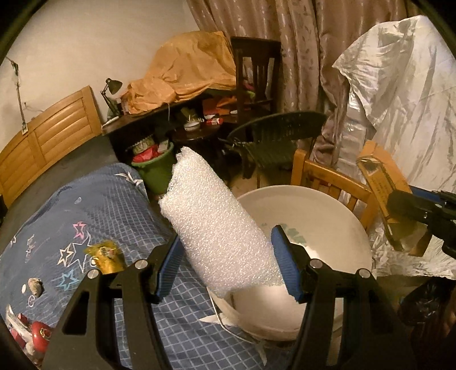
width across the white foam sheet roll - 48 mm
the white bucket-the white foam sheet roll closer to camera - The white foam sheet roll
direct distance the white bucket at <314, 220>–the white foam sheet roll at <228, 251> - 274 mm
